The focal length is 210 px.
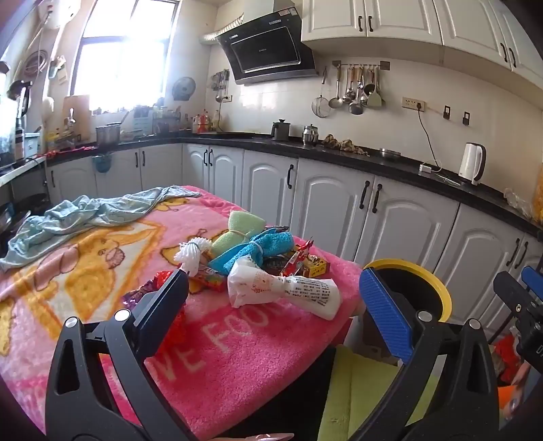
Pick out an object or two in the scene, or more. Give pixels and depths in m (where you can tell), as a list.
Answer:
- table [258, 366]: 0.203 m
- shiny red wrapper [159, 282]
- blue cloth [258, 249]: 0.375 m
- white plastic bag [281, 288]: 0.276 m
- white mesh scrubber [193, 253]
- green sponge [242, 226]: 0.434 m

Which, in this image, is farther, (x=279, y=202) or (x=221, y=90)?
(x=221, y=90)

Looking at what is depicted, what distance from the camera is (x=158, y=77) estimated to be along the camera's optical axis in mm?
1670

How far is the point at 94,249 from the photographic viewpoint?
13.96 inches

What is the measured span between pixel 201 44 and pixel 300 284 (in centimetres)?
288.2

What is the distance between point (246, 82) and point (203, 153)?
87.3cm

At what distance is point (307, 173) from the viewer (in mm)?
1004

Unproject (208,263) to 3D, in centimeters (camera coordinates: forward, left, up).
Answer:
(35.9, 11.3, -8.6)

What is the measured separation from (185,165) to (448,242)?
1.979m

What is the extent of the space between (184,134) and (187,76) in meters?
0.812

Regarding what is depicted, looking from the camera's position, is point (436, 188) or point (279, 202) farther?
point (279, 202)

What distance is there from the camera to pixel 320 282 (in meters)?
0.293

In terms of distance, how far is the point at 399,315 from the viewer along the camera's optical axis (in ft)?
0.220

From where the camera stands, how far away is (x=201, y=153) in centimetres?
155.7

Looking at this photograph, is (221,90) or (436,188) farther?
(221,90)

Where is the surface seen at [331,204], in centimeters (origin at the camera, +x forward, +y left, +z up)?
(96.2, -28.5, 5.4)

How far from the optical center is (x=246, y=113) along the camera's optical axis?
1.883 meters

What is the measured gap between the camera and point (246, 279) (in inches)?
10.68
